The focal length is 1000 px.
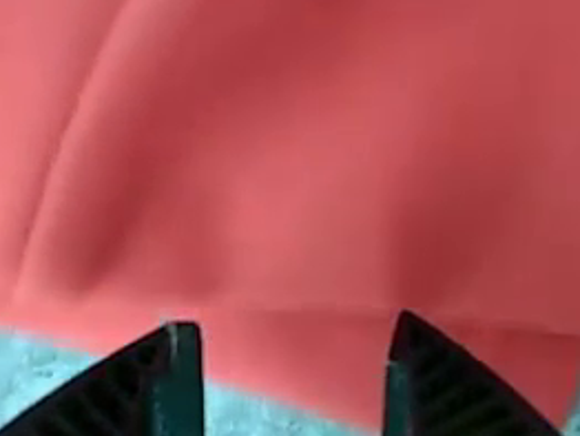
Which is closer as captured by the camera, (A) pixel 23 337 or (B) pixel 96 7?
(B) pixel 96 7

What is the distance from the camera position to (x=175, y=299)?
138 millimetres

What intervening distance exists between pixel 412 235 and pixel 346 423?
3.5 cm

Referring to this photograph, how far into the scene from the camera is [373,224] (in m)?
0.135

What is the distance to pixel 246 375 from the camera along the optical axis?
0.486 feet

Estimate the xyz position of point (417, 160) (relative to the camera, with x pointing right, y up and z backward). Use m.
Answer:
(0.017, 0.008, -0.132)

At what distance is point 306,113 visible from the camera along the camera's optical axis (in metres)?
0.128

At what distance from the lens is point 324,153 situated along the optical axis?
0.131 meters

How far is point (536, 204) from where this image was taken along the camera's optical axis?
13.7 cm

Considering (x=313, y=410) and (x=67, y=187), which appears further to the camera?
(x=313, y=410)

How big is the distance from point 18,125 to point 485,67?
0.059 metres

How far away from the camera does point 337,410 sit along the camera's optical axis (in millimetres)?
151

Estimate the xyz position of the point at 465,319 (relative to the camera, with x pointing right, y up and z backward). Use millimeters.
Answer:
(25, -14, -143)

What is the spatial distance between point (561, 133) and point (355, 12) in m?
0.032

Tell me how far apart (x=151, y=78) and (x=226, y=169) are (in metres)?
0.017

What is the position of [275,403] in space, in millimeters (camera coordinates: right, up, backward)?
(-2, -28, -155)

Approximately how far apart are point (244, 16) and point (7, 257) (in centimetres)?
4.3

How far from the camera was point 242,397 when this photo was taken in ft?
0.506

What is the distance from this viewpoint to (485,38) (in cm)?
12.8
